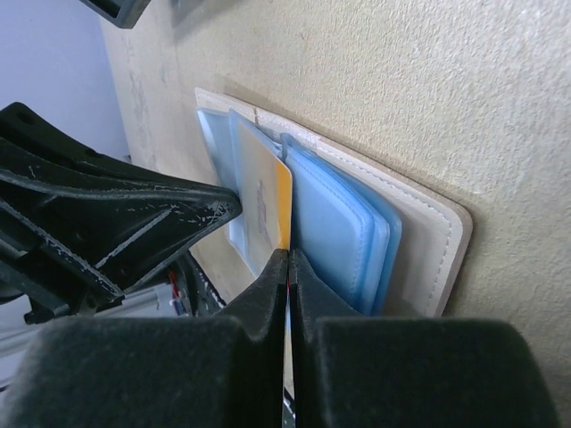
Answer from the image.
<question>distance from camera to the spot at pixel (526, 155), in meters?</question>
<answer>0.068 m</answer>
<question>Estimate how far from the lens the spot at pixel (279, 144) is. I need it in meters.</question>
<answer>0.140 m</answer>
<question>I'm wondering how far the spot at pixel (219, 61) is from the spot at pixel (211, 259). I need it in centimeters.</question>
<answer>17.4 cm</answer>
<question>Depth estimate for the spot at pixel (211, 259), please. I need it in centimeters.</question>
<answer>30.8 cm</answer>
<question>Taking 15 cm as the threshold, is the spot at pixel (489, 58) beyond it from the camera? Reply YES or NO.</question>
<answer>NO</answer>
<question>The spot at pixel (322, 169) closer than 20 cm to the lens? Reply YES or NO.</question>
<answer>YES</answer>
